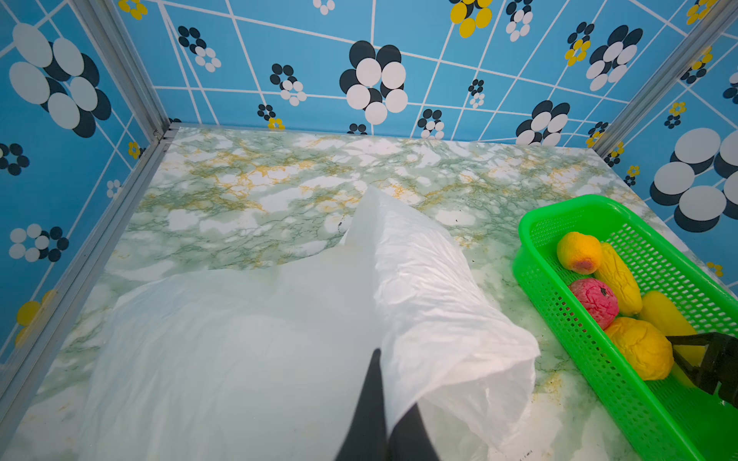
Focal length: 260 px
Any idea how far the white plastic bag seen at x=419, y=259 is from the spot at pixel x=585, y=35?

Around 73.2 centimeters

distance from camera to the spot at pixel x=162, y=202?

Around 42.1 centimeters

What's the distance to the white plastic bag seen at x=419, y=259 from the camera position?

Around 12.8 centimeters

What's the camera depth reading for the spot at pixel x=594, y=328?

Around 31.1 centimeters

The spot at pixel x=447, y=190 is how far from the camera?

Around 55.7 centimeters

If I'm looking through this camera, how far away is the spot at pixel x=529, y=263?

Around 39.5 centimeters

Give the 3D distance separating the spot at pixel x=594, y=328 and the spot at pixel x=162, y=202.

Around 64.2 centimeters

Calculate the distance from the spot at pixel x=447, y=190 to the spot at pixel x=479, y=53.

Around 29.1 centimeters

